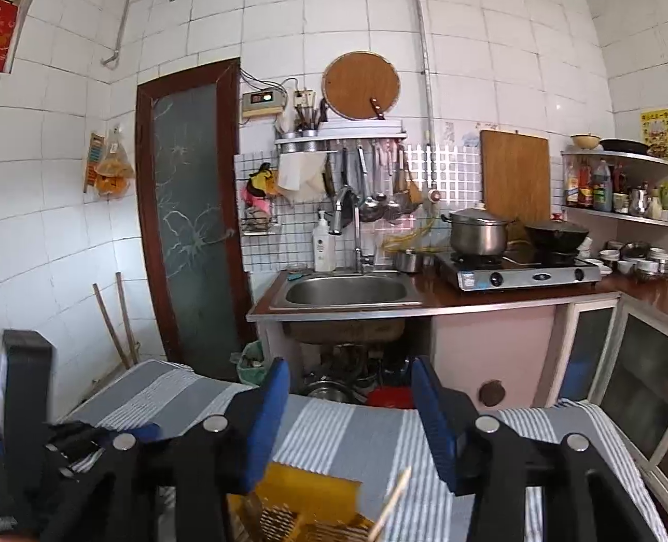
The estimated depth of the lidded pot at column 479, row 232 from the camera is 43.7 in.
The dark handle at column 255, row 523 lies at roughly 9.5 in from the camera.
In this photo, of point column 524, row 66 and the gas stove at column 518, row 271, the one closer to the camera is the gas stove at column 518, row 271.
